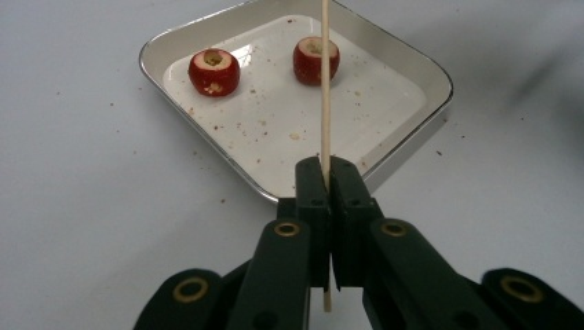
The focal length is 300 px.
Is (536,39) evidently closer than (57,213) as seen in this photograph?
No

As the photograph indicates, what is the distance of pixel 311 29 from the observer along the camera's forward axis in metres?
0.230

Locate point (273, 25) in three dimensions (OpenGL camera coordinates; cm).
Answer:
(-1.3, 10.7, -22.7)

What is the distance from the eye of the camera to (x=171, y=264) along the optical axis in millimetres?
125

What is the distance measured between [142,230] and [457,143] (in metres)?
0.180

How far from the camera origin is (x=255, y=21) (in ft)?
0.725

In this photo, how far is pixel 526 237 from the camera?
0.149 meters

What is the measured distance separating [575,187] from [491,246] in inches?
3.00

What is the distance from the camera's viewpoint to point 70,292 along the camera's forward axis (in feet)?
0.379

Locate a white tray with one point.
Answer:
(412, 129)

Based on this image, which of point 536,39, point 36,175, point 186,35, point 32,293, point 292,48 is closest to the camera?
point 32,293

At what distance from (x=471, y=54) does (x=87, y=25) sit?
0.293m

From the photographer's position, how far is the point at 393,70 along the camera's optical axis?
0.692ft

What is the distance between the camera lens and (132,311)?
0.373 ft

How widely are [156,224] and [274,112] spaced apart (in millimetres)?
88

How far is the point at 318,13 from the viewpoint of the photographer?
0.772ft

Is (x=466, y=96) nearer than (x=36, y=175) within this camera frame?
No

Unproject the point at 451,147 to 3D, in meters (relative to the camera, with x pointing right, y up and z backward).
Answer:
(0.097, 0.010, -0.179)
